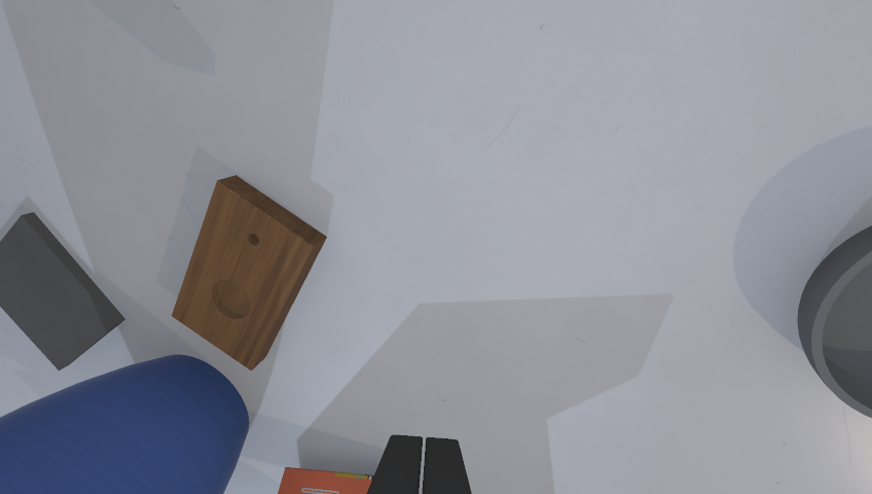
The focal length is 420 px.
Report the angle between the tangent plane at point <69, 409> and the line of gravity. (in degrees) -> 8°
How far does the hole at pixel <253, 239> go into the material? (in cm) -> 0.5 centimeters
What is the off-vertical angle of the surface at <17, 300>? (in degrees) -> 90°
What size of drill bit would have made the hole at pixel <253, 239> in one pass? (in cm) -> 0.5 centimeters
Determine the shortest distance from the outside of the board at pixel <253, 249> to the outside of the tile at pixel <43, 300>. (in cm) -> 4.3 centimeters
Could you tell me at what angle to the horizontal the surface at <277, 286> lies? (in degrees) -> 0°
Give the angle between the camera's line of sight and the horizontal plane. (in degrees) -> 65°
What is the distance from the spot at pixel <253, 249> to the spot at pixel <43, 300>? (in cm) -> 13.8 centimeters
